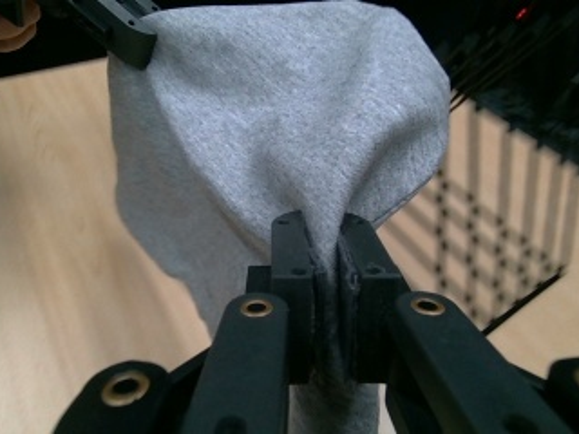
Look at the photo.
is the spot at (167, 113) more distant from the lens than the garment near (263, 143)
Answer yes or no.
yes
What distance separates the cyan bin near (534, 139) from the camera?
The camera can't see the cyan bin from here.
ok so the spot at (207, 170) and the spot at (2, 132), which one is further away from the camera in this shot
the spot at (2, 132)
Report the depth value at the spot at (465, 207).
roughly 37.8 cm
